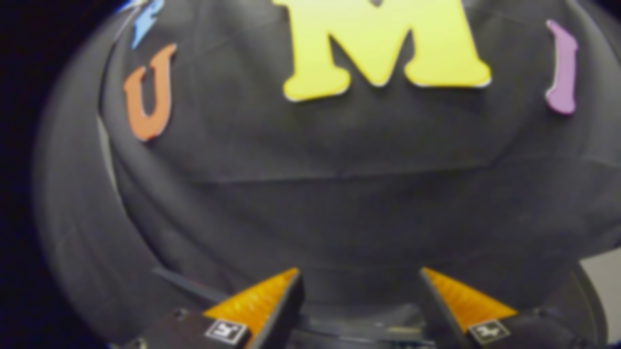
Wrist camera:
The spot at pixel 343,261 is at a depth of 48.4 centimetres.
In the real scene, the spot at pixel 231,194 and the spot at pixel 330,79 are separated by 37.1 centimetres, point to point.
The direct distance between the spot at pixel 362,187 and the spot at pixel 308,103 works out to 20.7 centimetres.
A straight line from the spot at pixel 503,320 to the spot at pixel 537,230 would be 51.3 centimetres long.
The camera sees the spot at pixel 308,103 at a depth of 38.1 centimetres.
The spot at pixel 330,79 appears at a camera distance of 34.5 centimetres.
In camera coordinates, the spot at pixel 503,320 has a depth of 4.5 centimetres.
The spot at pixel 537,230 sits 29.5 centimetres from the camera.
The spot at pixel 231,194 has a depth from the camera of 52.6 centimetres.
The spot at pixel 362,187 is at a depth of 41.5 centimetres.
